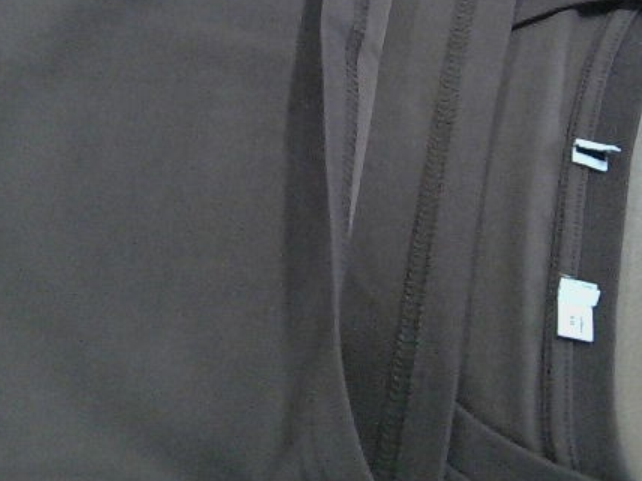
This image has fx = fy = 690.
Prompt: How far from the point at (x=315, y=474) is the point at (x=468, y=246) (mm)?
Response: about 87 mm

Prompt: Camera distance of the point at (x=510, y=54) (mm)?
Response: about 245 mm

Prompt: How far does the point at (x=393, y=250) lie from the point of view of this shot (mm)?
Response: about 232 mm

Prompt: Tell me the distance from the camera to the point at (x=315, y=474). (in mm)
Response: about 220 mm

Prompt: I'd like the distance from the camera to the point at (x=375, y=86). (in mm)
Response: about 243 mm

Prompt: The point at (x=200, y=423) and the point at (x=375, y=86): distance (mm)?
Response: about 127 mm

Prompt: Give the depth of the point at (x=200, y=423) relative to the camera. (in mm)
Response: about 224 mm

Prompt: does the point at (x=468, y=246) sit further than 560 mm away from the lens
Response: no

